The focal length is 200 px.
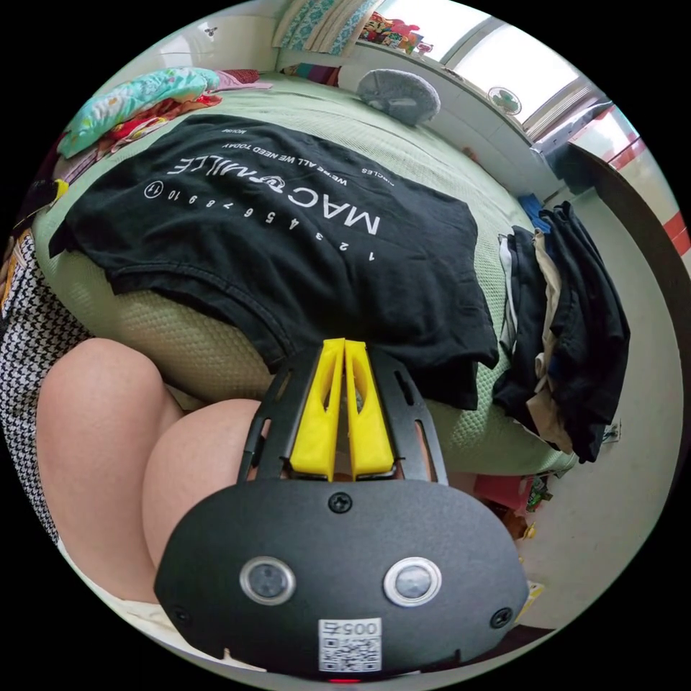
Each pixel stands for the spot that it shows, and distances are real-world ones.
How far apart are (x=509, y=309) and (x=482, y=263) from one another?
87mm

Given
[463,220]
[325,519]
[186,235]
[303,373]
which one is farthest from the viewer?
[463,220]

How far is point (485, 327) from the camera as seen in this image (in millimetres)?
163

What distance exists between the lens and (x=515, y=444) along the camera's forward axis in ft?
0.700

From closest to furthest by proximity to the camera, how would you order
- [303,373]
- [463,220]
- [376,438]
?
[376,438], [303,373], [463,220]

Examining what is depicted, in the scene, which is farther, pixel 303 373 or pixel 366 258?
pixel 366 258

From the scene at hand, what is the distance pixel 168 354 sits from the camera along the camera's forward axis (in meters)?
0.138

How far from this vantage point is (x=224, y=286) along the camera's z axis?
0.131 m

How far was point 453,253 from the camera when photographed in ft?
0.691

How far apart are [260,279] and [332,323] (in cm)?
6.7

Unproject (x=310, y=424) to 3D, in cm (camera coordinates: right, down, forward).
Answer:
(-1.4, 2.8, 7.2)

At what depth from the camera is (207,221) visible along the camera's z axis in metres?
0.136

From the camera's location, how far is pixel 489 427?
7.83 inches

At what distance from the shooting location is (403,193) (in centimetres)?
23.7

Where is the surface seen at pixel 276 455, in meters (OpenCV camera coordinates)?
(-0.024, 0.036, 0.060)

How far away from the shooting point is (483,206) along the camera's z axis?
379 millimetres

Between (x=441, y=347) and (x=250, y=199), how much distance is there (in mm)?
233

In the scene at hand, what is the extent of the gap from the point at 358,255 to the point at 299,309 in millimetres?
75

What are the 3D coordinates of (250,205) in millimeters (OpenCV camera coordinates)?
(-96, -141, 154)

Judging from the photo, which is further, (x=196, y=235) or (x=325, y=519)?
(x=196, y=235)

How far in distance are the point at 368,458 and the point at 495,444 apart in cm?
25.5

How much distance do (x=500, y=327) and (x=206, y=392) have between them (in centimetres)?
37.4
